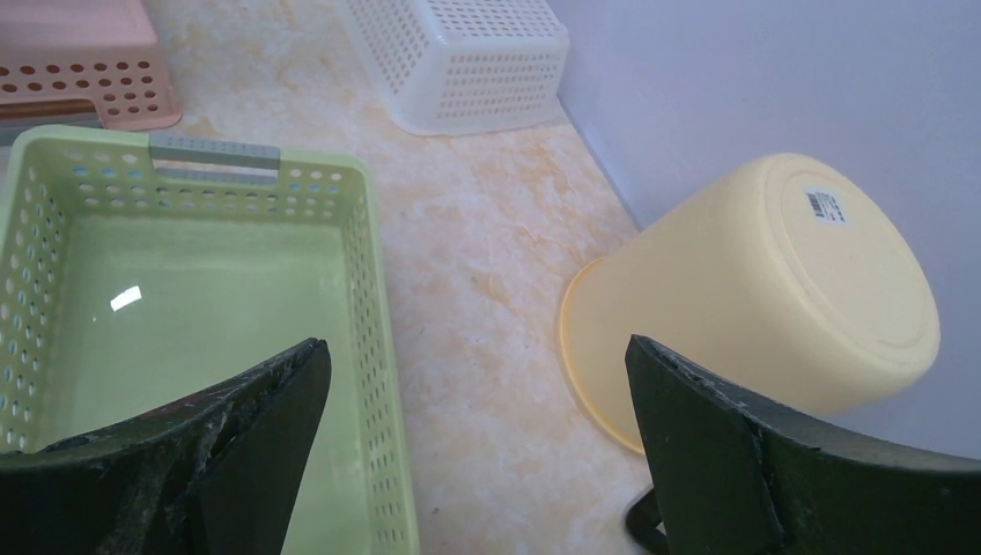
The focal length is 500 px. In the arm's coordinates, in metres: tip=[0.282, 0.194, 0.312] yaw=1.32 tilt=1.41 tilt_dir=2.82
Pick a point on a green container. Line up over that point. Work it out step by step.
Green container: pixel (178, 268)
Where the gripper would land: (316, 484)
Offset right in the image ≈ -0.138 m
Offset up in the image ≈ 0.157 m
Image right, in the arm's axes = (cos(yaw), sin(yaw)) = (cos(1.32), sin(1.32)) = (0.248, 0.969)
Image up, in the arm's axes = (-sin(yaw), cos(yaw)) = (-0.969, 0.248)
Move = offset right × image right + offset up × image up = -0.138 × (0.248, 0.969) + 0.157 × (-0.969, 0.248) = (-0.186, -0.095) m
New position = tip + move = (0.282, 0.194) + (-0.186, -0.095) = (0.096, 0.099) m
Length of the move = √((-0.186)² + (-0.095)²) = 0.209 m
Lined up before moving (within 0.02 m)? 0.209 ≥ 0.02, so no
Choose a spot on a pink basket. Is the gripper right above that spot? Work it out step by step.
Pink basket: pixel (80, 49)
Where the gripper would land: (316, 484)
Offset right in the image ≈ -0.235 m
Offset up in the image ≈ 0.279 m
Image right, in the arm's axes = (cos(yaw), sin(yaw)) = (cos(1.32), sin(1.32)) = (0.248, 0.969)
Image up, in the arm's axes = (-sin(yaw), cos(yaw)) = (-0.969, 0.248)
Move = offset right × image right + offset up × image up = -0.235 × (0.248, 0.969) + 0.279 × (-0.969, 0.248) = (-0.329, -0.159) m
New position = tip + move = (0.282, 0.194) + (-0.329, -0.159) = (-0.047, 0.035) m
Length of the move = √((-0.329)² + (-0.159)²) = 0.365 m
Lined up (within 0.02 m)? 0.365 ≥ 0.02, so no
